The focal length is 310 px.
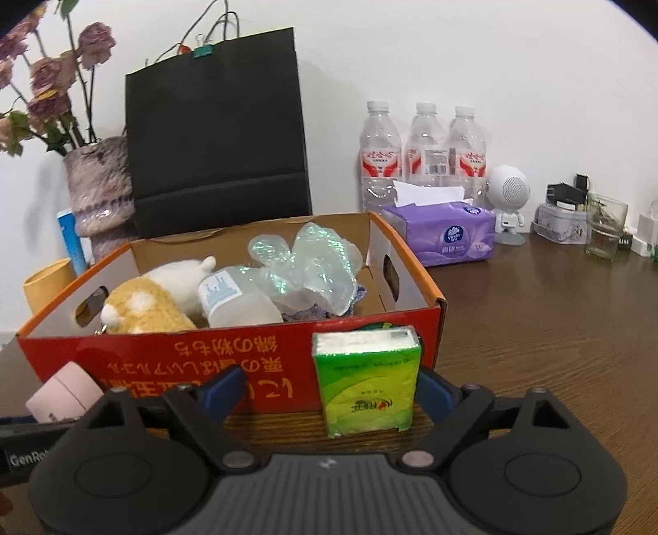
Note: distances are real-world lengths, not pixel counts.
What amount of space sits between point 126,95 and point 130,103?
0.76 inches

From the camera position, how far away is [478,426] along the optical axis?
72mm

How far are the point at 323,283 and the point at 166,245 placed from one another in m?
0.26

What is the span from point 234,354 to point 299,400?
2.01 inches

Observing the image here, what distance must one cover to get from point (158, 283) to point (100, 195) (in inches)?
11.36

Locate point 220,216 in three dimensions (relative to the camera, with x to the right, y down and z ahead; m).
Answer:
(-0.146, -0.108, 0.379)

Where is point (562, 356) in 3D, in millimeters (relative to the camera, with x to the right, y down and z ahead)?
(197, 50, 200)

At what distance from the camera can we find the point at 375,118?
15.74 inches

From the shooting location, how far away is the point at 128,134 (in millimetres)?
317

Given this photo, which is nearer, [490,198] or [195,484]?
[195,484]

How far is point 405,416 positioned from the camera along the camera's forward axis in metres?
0.16

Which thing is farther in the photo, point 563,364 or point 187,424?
point 563,364

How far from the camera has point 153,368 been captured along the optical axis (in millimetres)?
163

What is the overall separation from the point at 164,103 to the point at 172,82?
0.03 m

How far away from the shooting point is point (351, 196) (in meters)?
0.50

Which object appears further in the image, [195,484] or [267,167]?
[267,167]

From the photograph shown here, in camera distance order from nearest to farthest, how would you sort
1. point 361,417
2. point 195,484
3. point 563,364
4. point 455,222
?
point 195,484
point 361,417
point 563,364
point 455,222

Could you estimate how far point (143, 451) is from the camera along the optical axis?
2.03 inches

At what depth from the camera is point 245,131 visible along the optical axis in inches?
13.03

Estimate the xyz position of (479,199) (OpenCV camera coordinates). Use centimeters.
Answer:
(24.6, -16.1, 44.3)

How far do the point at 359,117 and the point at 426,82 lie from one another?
13.7 cm

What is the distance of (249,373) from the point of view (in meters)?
0.17

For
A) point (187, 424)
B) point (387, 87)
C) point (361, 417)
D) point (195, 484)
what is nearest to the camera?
point (195, 484)
